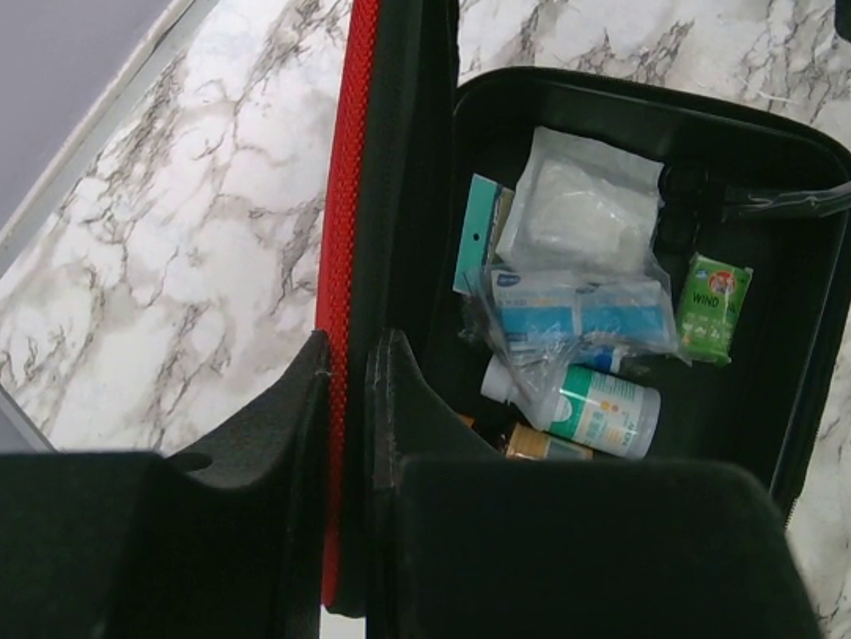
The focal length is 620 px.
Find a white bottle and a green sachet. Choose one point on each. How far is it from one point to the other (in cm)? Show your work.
White bottle: at (603, 411), depth: about 35.0 cm
Green sachet: at (714, 291), depth: about 36.5 cm
Offset in the image plane: about 9.9 cm
Depth offset = 36.5 - 35.0 = 1.5 cm
Distance = sqrt(offset in the image plane^2 + depth offset^2) = sqrt(9.9^2 + 1.5^2) = 10.0 cm
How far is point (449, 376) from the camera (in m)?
0.403
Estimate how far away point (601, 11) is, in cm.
44.1
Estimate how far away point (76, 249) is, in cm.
51.6
